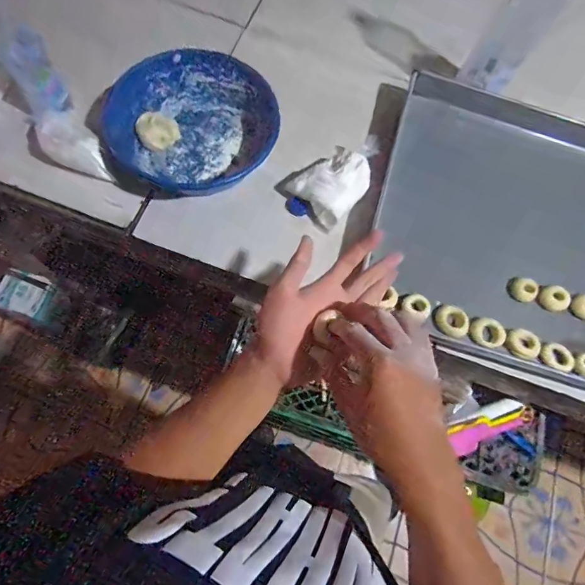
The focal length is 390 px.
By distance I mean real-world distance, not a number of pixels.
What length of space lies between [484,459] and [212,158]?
2.382 ft

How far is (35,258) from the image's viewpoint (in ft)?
2.022

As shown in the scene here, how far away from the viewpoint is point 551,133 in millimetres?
700

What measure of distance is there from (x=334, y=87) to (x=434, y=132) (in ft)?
0.742

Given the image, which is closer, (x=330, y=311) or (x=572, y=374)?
(x=330, y=311)

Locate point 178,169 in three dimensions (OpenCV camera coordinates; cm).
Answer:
(-19.3, -20.7, 64.4)

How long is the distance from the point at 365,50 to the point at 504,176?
1.189 feet

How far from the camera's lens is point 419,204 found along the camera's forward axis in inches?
33.06

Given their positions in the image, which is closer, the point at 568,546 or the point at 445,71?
the point at 445,71

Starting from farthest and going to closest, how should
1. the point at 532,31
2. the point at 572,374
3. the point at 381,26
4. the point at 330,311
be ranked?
the point at 381,26 > the point at 532,31 > the point at 572,374 > the point at 330,311

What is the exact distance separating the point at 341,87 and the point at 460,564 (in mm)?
812

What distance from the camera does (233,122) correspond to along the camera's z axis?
0.683 metres

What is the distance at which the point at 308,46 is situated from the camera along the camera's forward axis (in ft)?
2.520

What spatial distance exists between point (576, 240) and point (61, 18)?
904mm

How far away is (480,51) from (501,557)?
5.119 ft

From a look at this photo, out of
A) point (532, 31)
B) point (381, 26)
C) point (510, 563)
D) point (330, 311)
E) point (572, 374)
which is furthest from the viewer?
point (510, 563)

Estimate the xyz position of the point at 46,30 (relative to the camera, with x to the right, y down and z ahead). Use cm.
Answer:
(-35.0, -37.2, 53.9)

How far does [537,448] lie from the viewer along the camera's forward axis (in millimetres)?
729

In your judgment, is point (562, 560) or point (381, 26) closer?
point (381, 26)

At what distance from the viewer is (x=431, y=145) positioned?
78.3 centimetres

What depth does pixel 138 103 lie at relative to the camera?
64.2cm

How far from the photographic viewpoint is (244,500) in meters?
0.370

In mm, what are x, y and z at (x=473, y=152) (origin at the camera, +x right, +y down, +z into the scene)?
(349, -271, 768)
